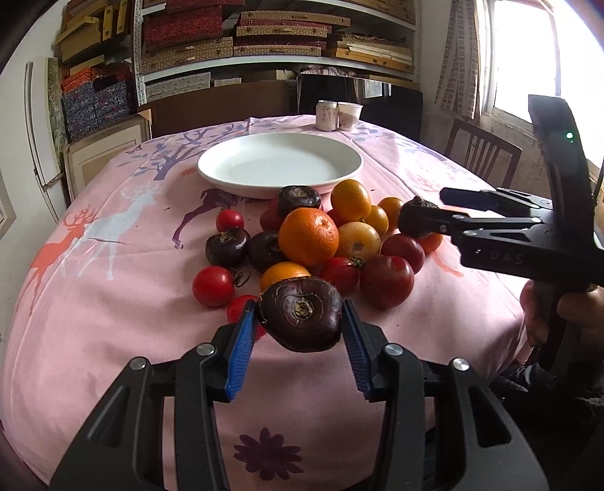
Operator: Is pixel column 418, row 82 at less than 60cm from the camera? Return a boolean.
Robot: False
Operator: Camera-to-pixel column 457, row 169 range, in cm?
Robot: Approximately 42.1cm.
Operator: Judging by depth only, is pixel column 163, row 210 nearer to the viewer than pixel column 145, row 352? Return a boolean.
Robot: False
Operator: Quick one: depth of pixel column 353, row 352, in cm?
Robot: Approximately 8.5cm.
